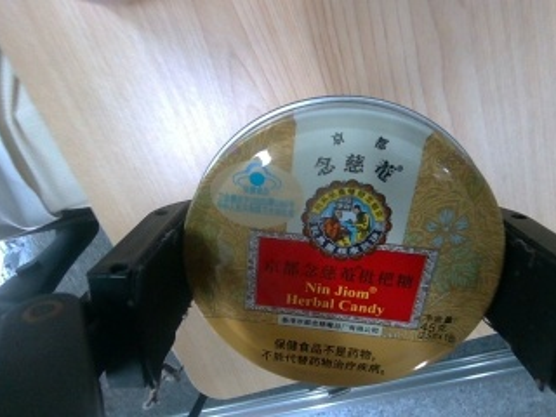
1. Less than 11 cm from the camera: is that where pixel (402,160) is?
yep
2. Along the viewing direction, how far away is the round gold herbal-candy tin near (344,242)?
7.7 cm
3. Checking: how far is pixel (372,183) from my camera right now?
7.2 cm
